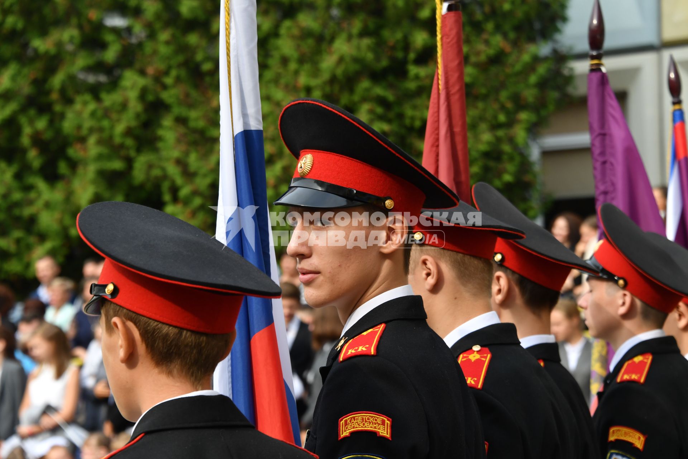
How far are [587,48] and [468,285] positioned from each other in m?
16.8

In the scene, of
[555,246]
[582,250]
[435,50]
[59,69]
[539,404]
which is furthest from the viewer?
[59,69]

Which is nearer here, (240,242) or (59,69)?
(240,242)

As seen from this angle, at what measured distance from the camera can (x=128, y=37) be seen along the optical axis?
23.6 meters

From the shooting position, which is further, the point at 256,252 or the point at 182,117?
the point at 182,117

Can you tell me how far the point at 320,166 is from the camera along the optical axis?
187 inches

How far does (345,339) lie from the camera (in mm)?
4480

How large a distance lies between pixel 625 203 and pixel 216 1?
12.2 metres

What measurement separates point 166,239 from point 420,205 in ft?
4.51

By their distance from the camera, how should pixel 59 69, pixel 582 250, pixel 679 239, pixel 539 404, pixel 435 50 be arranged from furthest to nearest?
pixel 59 69, pixel 435 50, pixel 582 250, pixel 679 239, pixel 539 404

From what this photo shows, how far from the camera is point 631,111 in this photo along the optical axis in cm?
2191

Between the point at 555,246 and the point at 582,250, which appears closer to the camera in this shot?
the point at 555,246

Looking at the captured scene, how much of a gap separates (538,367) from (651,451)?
943mm

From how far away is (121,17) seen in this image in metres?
23.5

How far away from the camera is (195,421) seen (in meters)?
3.47

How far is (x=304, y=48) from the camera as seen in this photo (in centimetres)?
2020

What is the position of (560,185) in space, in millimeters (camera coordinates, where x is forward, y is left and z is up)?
(23109, -2988, 606)

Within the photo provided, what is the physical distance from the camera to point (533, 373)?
218 inches

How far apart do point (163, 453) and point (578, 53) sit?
1933cm

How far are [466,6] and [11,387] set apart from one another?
854 centimetres

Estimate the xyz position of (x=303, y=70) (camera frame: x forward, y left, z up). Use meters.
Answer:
(20.00, 0.49, 1.90)

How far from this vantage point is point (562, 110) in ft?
73.7

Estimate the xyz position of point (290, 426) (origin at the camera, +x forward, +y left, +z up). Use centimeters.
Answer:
(571, 18, -67)
